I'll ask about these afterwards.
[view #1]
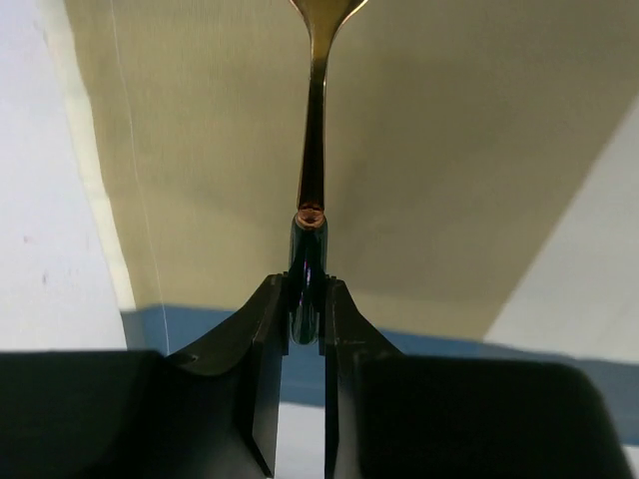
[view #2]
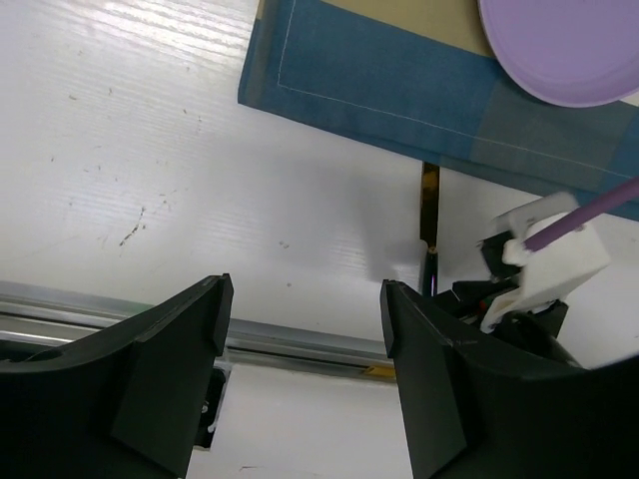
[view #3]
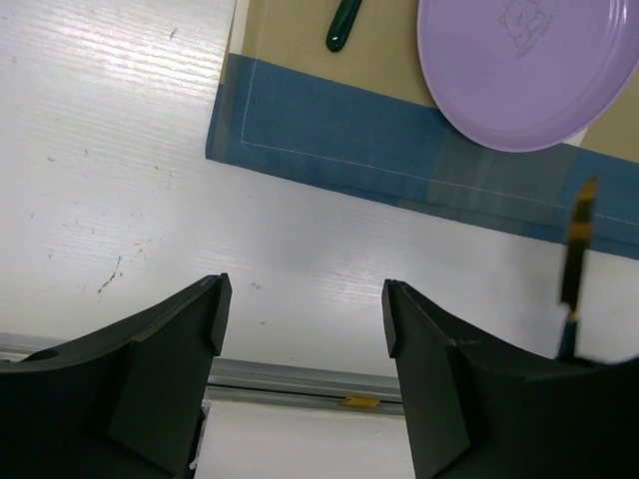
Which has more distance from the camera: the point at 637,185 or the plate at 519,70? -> The point at 637,185 is further.
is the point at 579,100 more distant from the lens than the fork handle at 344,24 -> yep
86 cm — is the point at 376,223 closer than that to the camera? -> yep
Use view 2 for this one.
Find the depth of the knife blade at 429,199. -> About 34.3 cm.
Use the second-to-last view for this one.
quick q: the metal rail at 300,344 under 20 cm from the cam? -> nope
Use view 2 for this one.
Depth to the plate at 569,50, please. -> I'd say 30.7 cm.
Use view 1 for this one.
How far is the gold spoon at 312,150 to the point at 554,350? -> Looks like 18.0 cm.
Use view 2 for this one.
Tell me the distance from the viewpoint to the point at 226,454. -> I'd estimate 42.8 cm.
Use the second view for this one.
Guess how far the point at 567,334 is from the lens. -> The camera is 43.2 cm from the point at 567,334.
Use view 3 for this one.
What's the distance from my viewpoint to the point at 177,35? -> Looks like 28.0 cm.
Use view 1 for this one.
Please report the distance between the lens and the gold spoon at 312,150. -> That's 11.2 cm.
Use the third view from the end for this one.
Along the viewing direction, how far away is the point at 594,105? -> Depth: 12.6 cm.
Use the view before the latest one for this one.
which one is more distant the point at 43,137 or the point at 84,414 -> My answer is the point at 43,137.
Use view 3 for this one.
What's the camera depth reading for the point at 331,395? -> The point at 331,395 sits about 42.1 cm away.
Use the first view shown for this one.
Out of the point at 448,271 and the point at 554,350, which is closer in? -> The point at 448,271, by the look of it.
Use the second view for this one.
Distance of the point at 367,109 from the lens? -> Roughly 30.5 cm from the viewpoint.
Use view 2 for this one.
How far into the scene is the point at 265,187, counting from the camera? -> Depth: 31.9 cm.
